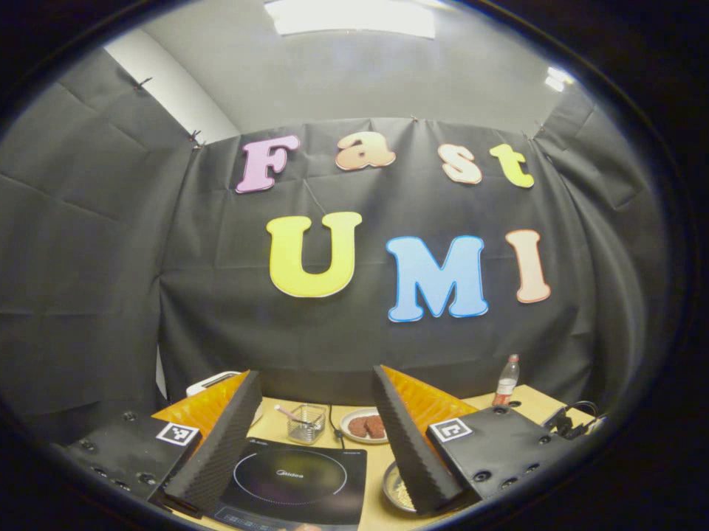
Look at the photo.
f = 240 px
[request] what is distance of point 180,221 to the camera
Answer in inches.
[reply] Around 32.9 inches.
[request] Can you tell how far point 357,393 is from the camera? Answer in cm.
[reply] I'd estimate 70.4 centimeters.
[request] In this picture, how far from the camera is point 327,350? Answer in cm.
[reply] Approximately 73.3 centimeters.
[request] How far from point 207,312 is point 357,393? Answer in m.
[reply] Around 0.638 meters.
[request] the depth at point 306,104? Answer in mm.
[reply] Roughly 2006 millimeters.
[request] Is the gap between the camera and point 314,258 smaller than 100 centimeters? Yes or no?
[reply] Yes
